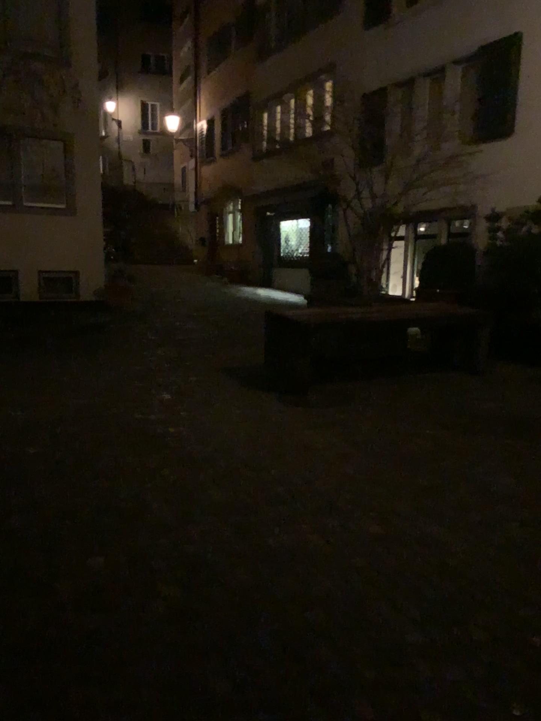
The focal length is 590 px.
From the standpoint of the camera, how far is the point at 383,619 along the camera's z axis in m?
2.39

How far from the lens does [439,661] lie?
7.10ft

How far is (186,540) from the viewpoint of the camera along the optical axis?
2951mm

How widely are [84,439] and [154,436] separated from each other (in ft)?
1.65

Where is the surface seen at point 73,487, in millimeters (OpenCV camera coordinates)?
(-1153, 792, 3496)

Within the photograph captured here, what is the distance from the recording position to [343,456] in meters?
4.26

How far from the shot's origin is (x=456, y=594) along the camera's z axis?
2.61 meters

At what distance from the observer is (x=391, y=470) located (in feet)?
13.3

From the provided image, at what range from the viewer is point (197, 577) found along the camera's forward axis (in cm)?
263

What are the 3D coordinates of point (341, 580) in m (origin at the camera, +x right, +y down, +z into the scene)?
(0.32, 1.02, 2.66)

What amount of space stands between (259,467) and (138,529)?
1.11m

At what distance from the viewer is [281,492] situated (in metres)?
3.57

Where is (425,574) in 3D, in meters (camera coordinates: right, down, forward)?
(0.72, 1.03, 2.75)

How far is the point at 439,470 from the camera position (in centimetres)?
407
